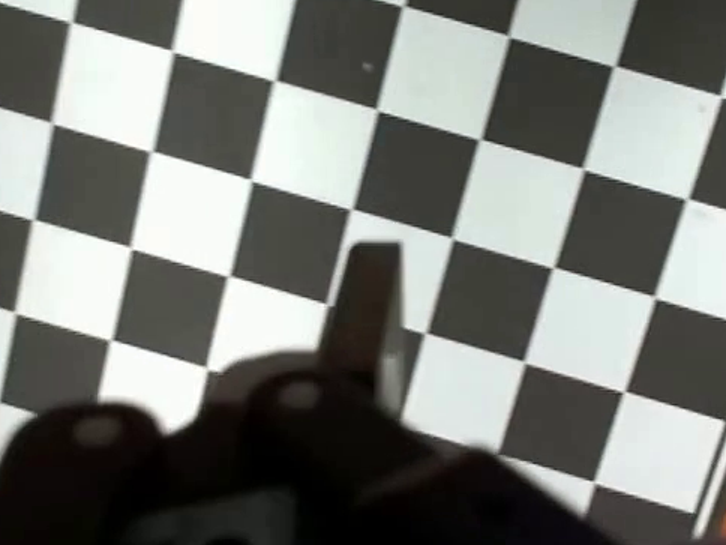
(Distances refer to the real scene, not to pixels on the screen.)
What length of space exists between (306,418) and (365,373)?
0.044 feet

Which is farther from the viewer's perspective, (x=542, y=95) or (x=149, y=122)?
(x=149, y=122)

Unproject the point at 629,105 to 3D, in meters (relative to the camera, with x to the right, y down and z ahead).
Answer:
(0.096, -0.060, 0.386)

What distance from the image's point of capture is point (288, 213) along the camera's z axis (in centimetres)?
42.7

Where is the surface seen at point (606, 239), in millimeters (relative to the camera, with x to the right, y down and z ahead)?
(91, -12, 403)

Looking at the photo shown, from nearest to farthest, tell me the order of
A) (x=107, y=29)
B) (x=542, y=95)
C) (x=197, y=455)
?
(x=197, y=455)
(x=542, y=95)
(x=107, y=29)

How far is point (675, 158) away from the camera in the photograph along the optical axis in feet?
1.275

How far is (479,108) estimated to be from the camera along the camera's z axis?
0.399m

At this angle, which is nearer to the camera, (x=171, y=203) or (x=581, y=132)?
(x=581, y=132)

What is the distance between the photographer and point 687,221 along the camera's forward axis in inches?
15.54

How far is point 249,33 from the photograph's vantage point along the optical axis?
40.9 cm

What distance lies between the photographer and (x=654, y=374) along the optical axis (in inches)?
16.33

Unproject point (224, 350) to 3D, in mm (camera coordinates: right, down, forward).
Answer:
(-53, 30, 449)

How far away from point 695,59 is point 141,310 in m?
0.234

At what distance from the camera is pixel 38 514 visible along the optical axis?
0.332 feet

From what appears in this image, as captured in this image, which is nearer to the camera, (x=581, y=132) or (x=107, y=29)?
(x=581, y=132)

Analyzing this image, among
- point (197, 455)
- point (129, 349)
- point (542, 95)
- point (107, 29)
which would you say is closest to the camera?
point (197, 455)

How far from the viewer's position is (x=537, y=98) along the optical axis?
1.289 feet

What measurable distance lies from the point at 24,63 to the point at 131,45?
1.68 inches

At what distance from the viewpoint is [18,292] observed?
45.9 centimetres

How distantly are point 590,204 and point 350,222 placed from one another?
9.1 cm

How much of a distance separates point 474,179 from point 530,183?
0.021 metres

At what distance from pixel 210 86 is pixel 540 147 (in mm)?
126
